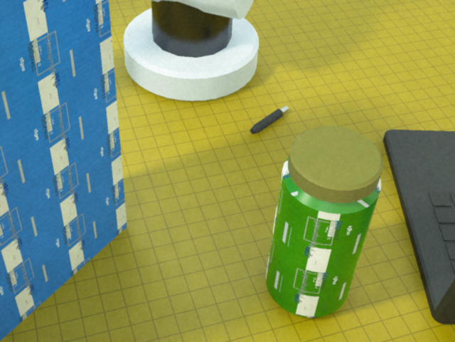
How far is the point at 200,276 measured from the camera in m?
0.511

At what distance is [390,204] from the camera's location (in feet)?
1.894

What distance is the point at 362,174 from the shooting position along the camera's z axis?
40.0 cm

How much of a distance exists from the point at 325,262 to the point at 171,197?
0.178m

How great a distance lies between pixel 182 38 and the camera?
0.642 metres

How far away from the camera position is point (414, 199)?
56.6 centimetres

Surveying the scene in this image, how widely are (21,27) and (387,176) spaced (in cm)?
36.9

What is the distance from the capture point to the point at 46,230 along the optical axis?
449 mm

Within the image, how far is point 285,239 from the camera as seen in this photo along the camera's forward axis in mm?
442

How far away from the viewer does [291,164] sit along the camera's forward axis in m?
0.409

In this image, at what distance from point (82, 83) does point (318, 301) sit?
0.221 m

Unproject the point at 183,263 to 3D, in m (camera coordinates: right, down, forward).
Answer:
(-0.034, 0.073, 0.519)

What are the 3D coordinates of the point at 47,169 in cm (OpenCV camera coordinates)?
(-11.5, -0.1, 41.9)

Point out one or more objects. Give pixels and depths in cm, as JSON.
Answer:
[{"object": "plug", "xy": [269, 120], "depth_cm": 63.7}]

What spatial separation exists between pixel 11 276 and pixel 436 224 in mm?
336

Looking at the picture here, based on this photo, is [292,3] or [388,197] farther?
[292,3]

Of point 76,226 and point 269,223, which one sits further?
point 269,223

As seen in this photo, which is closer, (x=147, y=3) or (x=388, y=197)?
(x=388, y=197)
